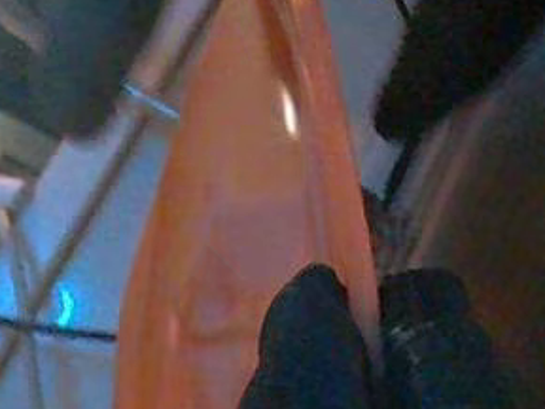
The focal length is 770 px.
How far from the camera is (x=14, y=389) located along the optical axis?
50.4 cm

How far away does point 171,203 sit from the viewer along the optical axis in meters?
0.230

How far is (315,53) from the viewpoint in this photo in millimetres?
115

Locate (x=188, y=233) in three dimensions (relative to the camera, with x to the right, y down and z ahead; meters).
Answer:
(-0.023, 0.009, 0.212)

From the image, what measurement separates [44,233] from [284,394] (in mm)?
476

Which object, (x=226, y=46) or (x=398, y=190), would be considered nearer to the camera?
(x=226, y=46)

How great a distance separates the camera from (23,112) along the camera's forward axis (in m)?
0.676

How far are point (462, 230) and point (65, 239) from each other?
26.9 centimetres

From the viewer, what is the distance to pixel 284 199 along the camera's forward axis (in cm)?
14.2

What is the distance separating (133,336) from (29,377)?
0.909 feet

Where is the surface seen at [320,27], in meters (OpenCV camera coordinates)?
(0.008, -0.027, 0.119)

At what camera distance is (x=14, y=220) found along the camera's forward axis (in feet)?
1.667

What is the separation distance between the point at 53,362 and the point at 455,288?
0.469 meters

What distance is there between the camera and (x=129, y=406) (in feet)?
0.863

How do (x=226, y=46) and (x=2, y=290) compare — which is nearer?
(x=226, y=46)

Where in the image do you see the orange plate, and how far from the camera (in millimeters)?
[235, 266], 174 millimeters

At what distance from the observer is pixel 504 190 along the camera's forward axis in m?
0.501
